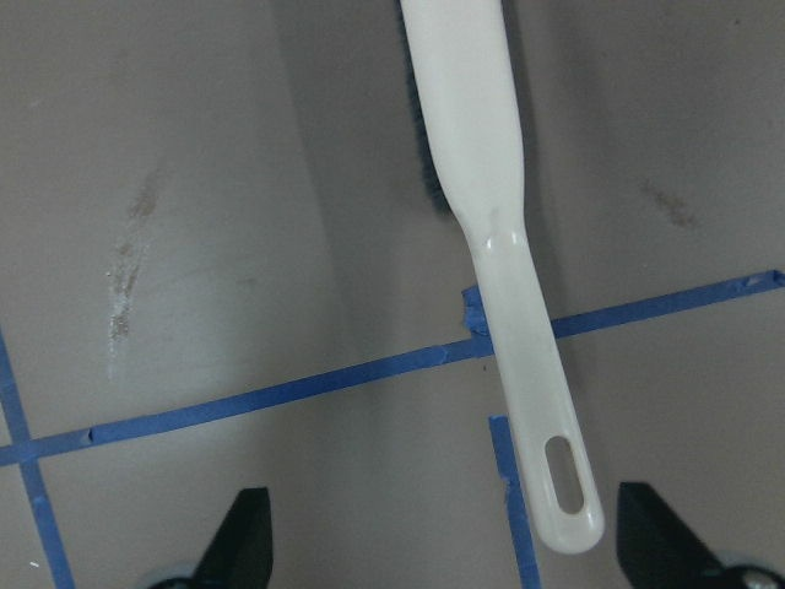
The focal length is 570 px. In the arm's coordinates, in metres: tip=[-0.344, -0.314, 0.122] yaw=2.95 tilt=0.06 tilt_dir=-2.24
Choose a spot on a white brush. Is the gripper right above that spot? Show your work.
White brush: pixel (502, 246)
Spot straight below the gripper: (415, 393)
Offset right in the picture ≈ 0.032 m
Offset up in the picture ≈ 0.073 m
Picture right, in the arm's axes = (cos(yaw), sin(yaw)) = (cos(2.95), sin(2.95)) = (-0.982, 0.190)
Picture up, in the arm's axes = (-sin(yaw), cos(yaw)) = (-0.190, -0.982)
Move = offset right · picture right + offset up · picture up = 0.032 · (-0.982, 0.190) + 0.073 · (-0.190, -0.982) = (-0.045, -0.066) m
Goal = tip + move = (-0.344, -0.314) + (-0.045, -0.066) = (-0.389, -0.380) m
Length of the move = √((-0.045)² + (-0.066)²) = 0.080 m
Lined up (within 0.02 m)? 0.080 ≥ 0.02, so no
